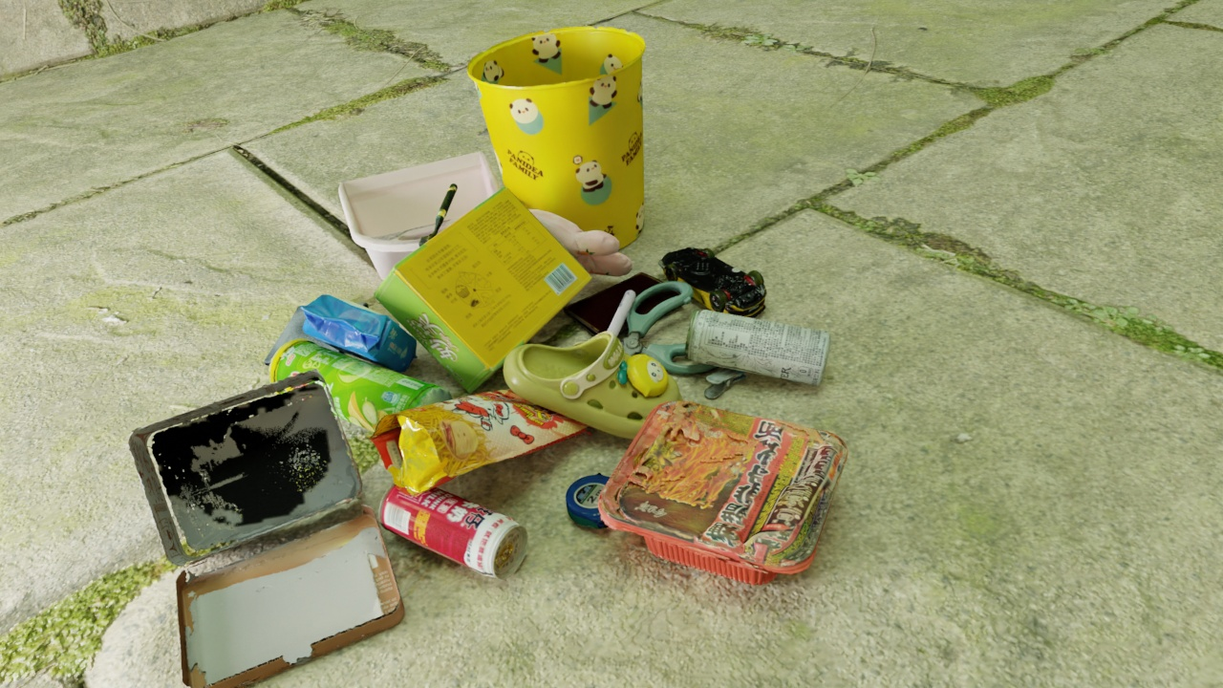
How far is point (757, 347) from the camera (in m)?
0.90
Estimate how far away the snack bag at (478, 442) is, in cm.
84.6
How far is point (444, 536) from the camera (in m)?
0.76
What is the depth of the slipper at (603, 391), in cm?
88.0
